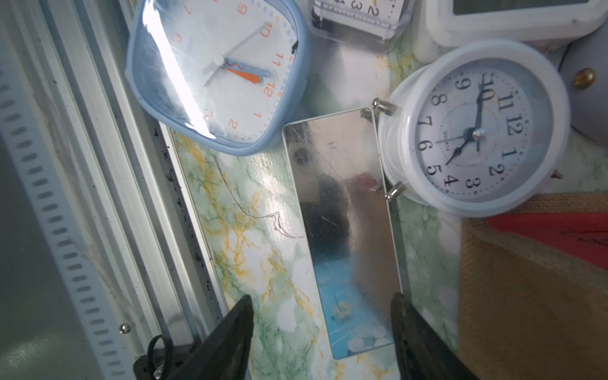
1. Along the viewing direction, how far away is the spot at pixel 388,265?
Roughly 15.4 cm.
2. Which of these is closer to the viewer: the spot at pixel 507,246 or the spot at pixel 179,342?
The spot at pixel 507,246.
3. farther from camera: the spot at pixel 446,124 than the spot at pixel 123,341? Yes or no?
No.
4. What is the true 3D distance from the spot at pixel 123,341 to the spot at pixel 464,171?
Roughly 30.8 cm.
